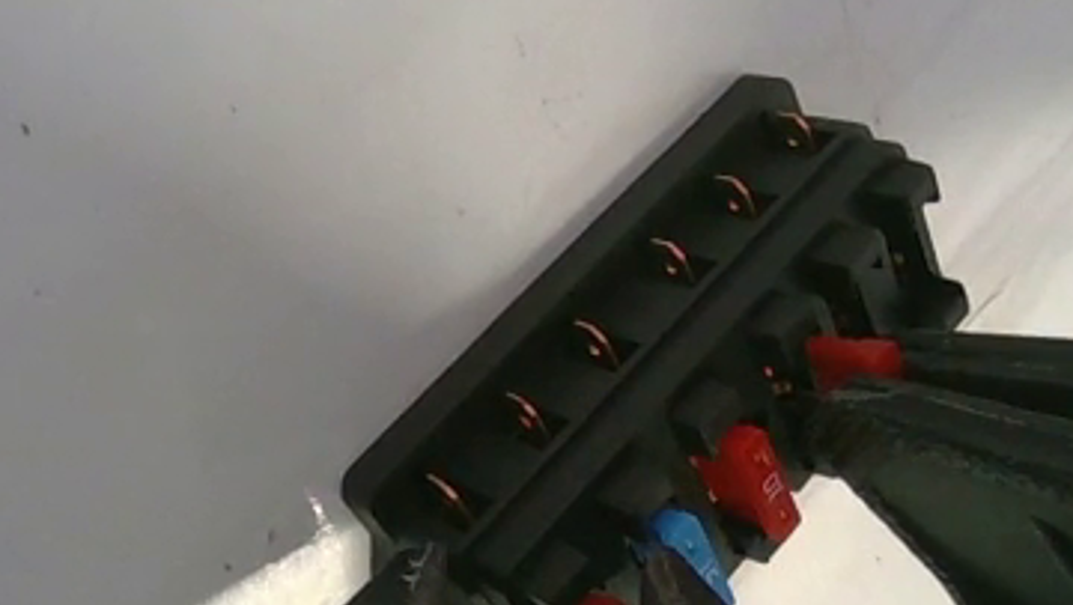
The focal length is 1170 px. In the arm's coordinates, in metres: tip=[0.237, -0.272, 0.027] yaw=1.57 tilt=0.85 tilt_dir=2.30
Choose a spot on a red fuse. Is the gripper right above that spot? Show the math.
Red fuse: pixel (743, 475)
Going straight down, the gripper lands at: (494, 559)
Offset right in the picture ≈ 0.028 m
Offset up in the picture ≈ 0.010 m
Picture right, in the arm's axes = (cos(yaw), sin(yaw)) = (cos(1.57), sin(1.57)) = (0.001, 1.000)
Picture up, in the arm's axes = (-sin(yaw), cos(yaw)) = (-1.000, 0.001)
Move = offset right · picture right + offset up · picture up = 0.028 · (0.001, 1.000) + 0.010 · (-1.000, 0.001) = (-0.010, 0.028) m
Goal = tip + move = (0.237, -0.272) + (-0.010, 0.028) = (0.227, -0.244) m
Length of the move = √((-0.010)² + 0.028²) = 0.030 m
Lined up (within 0.02 m)? 0.030 ≥ 0.02, so no
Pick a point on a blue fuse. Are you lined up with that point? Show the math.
Blue fuse: pixel (678, 531)
Going straight down, the gripper lands at: (494, 559)
Offset right in the picture ≈ 0.015 m
Offset up in the picture ≈ 0.006 m
Picture right, in the arm's axes = (cos(yaw), sin(yaw)) = (cos(1.57), sin(1.57)) = (0.001, 1.000)
Picture up, in the arm's axes = (-sin(yaw), cos(yaw)) = (-1.000, 0.001)
Move = offset right · picture right + offset up · picture up = 0.015 · (0.001, 1.000) + 0.006 · (-1.000, 0.001) = (-0.006, 0.015) m
Goal = tip + move = (0.237, -0.272) + (-0.006, 0.015) = (0.231, -0.257) m
Length of the move = √((-0.006)² + 0.015²) = 0.016 m
Lined up (within 0.02 m)? 0.016 < 0.02, so yes
